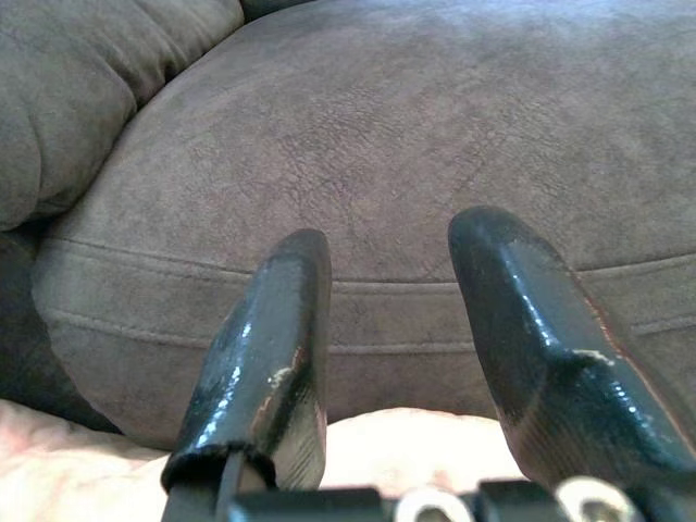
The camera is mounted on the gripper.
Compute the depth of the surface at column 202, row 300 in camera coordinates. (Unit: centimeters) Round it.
22 cm
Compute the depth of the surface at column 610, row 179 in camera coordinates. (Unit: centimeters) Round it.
21 cm
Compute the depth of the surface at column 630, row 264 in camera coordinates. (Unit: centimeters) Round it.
21 cm
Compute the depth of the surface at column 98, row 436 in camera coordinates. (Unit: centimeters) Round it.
29 cm
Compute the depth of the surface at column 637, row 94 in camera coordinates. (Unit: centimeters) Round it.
24 cm
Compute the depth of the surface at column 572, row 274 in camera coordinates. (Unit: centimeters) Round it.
7 cm
